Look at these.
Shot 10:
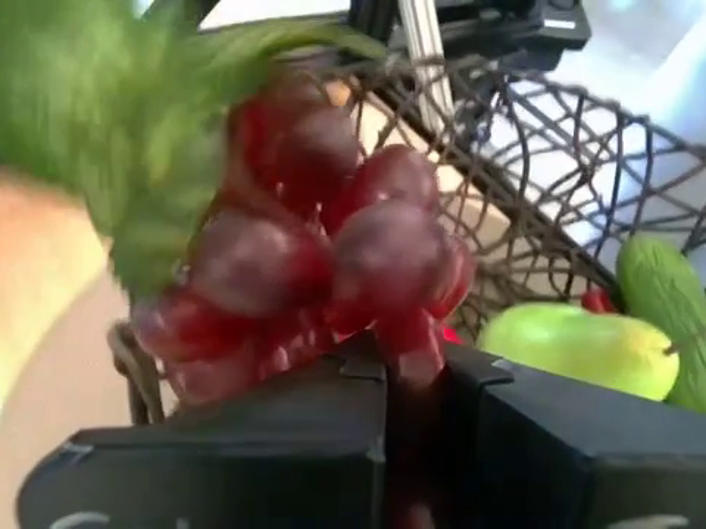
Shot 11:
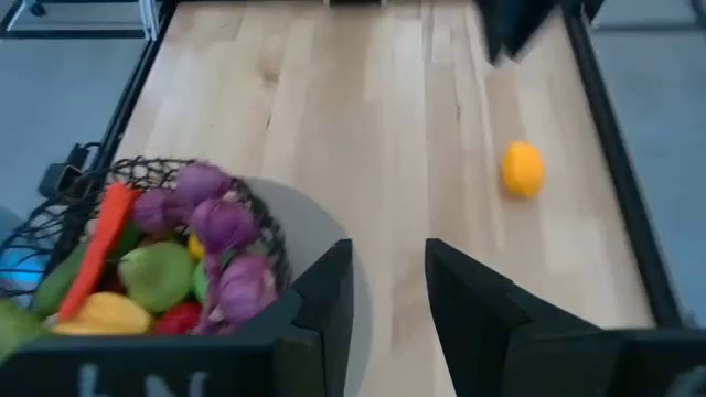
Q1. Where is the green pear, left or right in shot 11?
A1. Left

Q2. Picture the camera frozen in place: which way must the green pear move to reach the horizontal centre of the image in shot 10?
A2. Left

